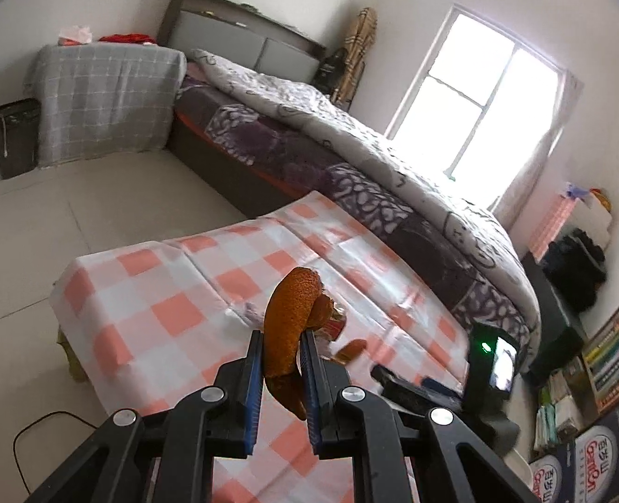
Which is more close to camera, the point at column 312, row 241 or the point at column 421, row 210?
The point at column 312, row 241 is the nearer one.

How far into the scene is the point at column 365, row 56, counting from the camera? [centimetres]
Estimated at 239.2cm.

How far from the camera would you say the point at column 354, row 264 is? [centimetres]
About 60.5cm.

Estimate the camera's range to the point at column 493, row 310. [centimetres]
Looks like 64.8cm.

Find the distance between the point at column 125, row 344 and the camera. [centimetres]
That's 26.8cm.

